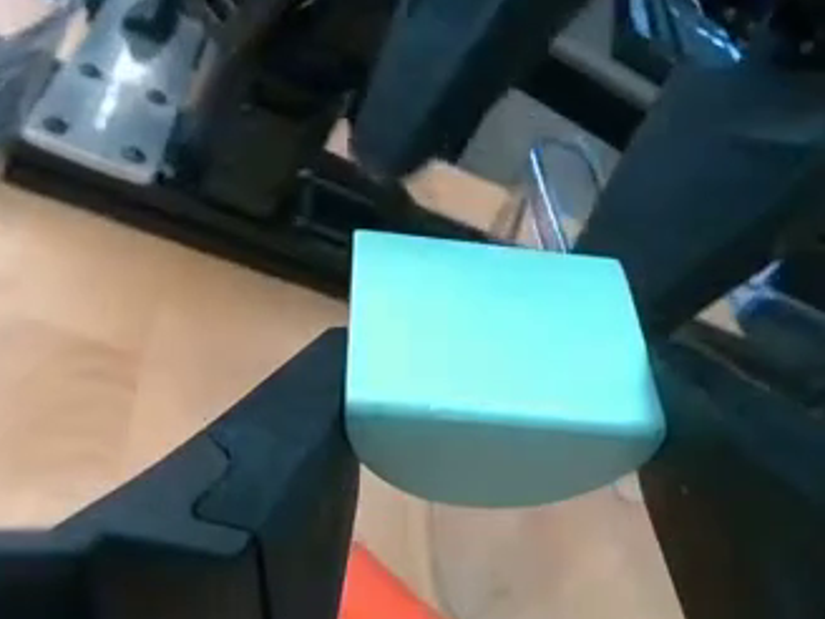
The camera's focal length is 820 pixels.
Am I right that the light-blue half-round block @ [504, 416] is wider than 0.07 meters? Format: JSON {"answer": false}
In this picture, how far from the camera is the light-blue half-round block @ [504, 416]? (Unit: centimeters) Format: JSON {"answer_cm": 8.7}
